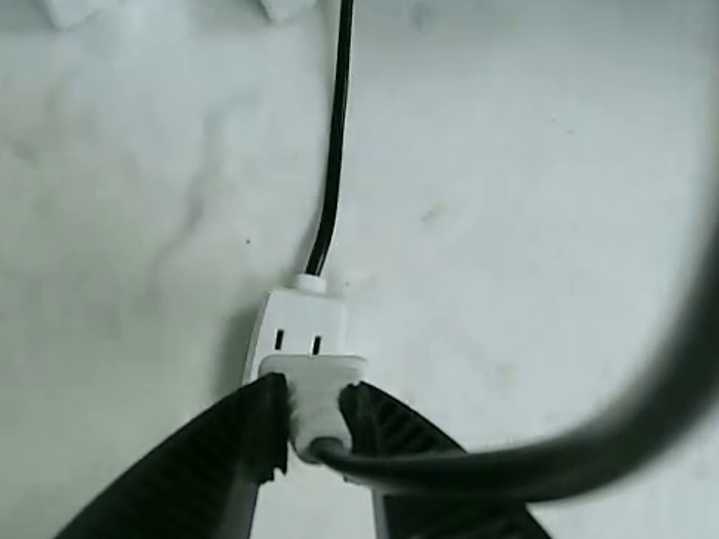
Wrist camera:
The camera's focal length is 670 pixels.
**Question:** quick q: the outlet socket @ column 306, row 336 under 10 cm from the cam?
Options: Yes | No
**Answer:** No

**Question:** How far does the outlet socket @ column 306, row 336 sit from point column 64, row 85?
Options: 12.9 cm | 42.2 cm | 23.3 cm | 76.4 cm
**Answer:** 12.9 cm

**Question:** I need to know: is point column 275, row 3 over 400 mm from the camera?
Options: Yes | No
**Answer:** No

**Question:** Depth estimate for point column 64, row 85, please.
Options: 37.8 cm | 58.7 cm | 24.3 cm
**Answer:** 24.3 cm

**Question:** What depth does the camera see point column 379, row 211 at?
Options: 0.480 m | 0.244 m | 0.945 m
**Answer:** 0.244 m

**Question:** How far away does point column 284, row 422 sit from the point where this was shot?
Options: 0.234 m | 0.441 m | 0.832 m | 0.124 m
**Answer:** 0.124 m

